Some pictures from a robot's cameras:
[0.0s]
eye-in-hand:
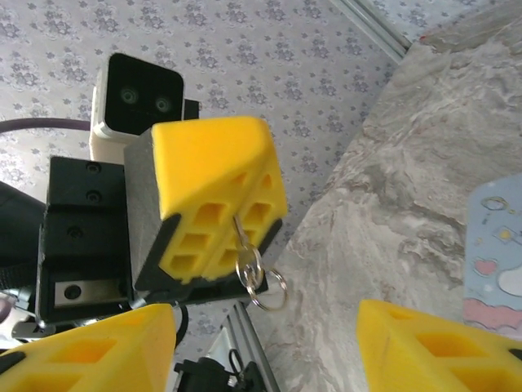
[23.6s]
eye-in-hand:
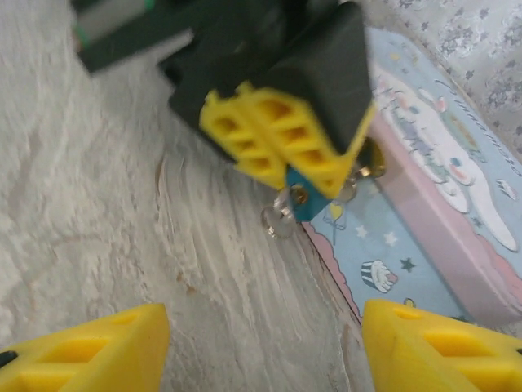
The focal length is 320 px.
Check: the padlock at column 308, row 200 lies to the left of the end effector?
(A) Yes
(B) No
B
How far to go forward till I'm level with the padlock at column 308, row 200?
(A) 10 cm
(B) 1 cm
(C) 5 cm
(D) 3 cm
C
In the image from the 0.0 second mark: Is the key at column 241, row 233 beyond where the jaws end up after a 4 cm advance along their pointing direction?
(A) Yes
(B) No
B
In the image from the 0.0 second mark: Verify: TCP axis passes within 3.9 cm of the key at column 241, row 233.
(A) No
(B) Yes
B
